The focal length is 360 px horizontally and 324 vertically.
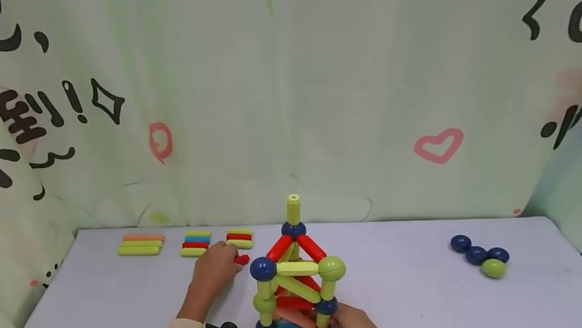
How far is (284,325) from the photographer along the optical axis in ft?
1.767

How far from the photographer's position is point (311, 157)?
2.255 ft

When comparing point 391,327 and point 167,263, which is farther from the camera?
point 167,263

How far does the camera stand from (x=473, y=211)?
0.817m

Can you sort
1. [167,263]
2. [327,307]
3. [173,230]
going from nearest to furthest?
[327,307]
[167,263]
[173,230]

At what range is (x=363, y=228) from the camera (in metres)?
0.776

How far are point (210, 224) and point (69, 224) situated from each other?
301 mm

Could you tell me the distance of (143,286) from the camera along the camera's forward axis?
60.4cm

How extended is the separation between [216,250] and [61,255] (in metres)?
0.345

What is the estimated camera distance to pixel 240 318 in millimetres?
557

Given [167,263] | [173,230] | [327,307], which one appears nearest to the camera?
[327,307]

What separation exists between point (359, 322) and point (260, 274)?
162 mm

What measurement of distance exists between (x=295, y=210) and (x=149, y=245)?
38.7 cm

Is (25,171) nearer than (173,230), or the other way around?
(25,171)

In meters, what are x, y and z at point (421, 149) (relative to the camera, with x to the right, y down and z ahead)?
(0.237, -0.027, 0.711)

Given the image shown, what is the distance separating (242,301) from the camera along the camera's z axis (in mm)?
581

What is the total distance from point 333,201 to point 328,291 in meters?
0.293

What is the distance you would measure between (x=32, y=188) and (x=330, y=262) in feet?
1.743

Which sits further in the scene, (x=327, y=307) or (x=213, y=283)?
(x=213, y=283)

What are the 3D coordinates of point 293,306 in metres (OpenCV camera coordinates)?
(0.004, 0.238, 0.523)

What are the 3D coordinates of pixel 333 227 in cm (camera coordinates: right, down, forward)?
(9.0, 15.0, 77.3)

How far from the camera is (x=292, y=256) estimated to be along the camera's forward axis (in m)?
0.515

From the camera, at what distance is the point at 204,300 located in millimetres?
506
